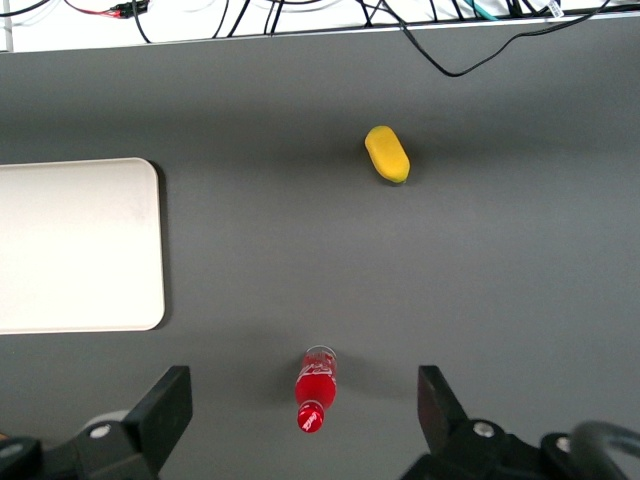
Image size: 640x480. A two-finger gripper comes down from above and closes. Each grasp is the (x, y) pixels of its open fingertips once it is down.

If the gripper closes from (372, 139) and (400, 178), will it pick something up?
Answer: No

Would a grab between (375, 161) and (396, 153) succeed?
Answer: No

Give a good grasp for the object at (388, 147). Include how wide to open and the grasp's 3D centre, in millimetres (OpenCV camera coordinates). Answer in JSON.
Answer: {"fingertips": [[366, 168], [404, 147]], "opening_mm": 63, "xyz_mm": [90, -122, 568]}

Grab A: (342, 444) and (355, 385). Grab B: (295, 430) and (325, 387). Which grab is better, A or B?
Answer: B

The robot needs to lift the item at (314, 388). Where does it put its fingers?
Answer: [[284, 412], [336, 400]]

